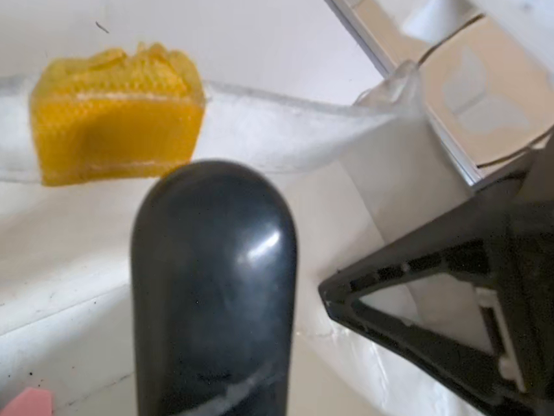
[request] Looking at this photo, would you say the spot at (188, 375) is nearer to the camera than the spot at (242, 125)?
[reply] Yes.
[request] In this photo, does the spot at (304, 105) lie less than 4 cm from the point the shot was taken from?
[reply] No.
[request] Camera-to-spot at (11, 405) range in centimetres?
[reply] 23.9 cm.
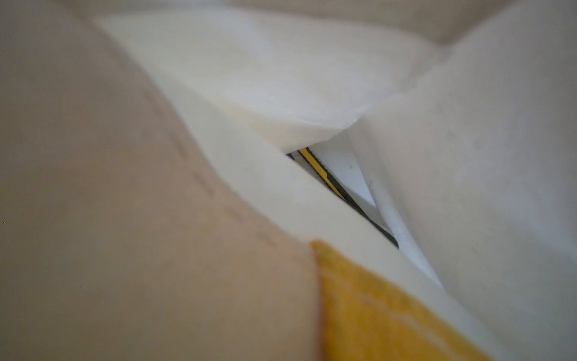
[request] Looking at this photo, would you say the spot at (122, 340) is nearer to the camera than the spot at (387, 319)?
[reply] Yes.
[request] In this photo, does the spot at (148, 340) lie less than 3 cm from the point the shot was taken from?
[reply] No.
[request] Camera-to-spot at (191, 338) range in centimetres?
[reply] 6.8 cm.
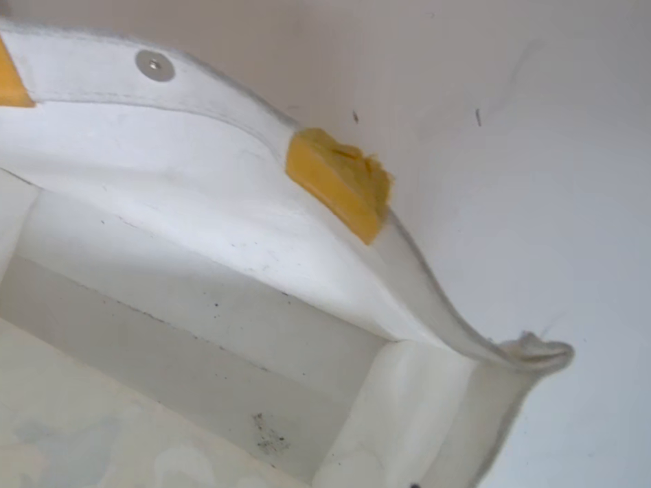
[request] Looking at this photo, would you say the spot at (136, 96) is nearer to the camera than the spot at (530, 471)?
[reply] Yes.
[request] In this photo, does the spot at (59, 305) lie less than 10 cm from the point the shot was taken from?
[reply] No.
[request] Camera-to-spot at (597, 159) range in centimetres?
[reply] 43.4 cm.
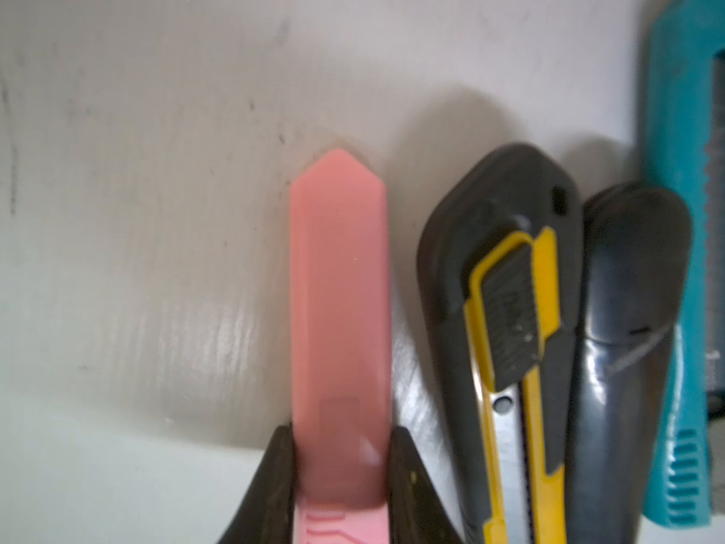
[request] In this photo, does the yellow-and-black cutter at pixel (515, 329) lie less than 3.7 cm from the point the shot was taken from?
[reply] No.
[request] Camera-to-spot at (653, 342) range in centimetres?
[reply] 7.9 cm.
